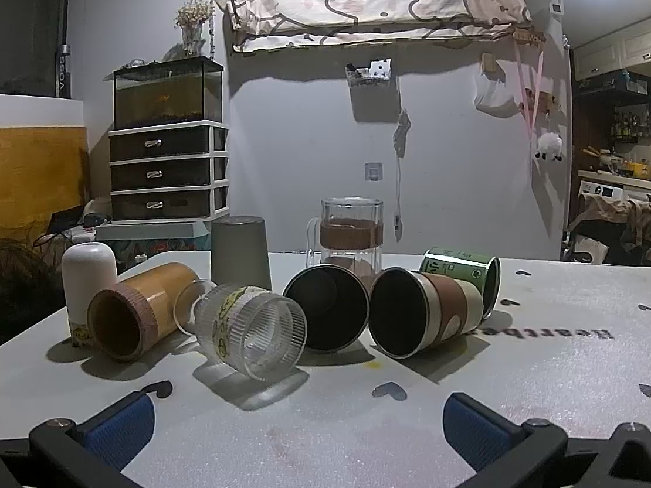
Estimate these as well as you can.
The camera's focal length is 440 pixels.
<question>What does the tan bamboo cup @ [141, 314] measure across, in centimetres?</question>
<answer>7 centimetres</answer>
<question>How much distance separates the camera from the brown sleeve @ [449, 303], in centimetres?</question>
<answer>38 centimetres</answer>
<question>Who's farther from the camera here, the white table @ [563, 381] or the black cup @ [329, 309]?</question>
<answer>the black cup</answer>
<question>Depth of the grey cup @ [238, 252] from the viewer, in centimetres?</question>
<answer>47 centimetres</answer>
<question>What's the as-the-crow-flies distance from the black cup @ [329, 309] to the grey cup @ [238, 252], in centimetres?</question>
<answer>12 centimetres</answer>
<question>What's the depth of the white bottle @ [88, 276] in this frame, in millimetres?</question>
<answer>405 millimetres</answer>
